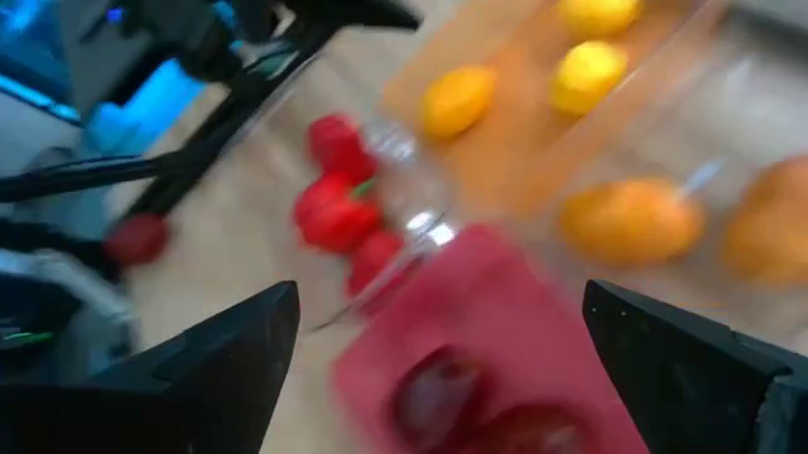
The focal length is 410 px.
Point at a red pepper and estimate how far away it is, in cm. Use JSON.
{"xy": [337, 218], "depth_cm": 39.0}
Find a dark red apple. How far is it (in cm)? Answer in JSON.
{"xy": [442, 391], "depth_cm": 29.5}
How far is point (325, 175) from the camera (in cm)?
40.7
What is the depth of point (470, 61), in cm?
44.4
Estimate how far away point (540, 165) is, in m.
0.38
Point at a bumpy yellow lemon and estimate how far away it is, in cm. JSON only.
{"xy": [596, 18], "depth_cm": 36.4}
